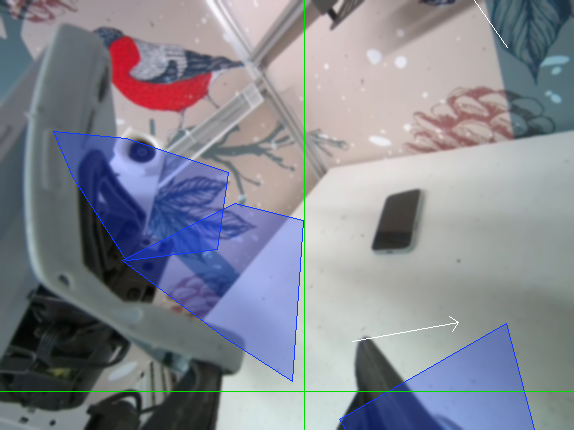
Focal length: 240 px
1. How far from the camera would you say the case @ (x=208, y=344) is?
8.1 cm
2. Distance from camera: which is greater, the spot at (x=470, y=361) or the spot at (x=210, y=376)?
The spot at (x=470, y=361)
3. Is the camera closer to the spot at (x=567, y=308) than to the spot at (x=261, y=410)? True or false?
True
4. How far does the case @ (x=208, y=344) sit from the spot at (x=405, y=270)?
37.4 cm
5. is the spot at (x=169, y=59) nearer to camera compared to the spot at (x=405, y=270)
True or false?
False
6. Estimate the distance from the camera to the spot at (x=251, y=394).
40.0 cm
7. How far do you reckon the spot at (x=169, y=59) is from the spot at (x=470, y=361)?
84.9 cm
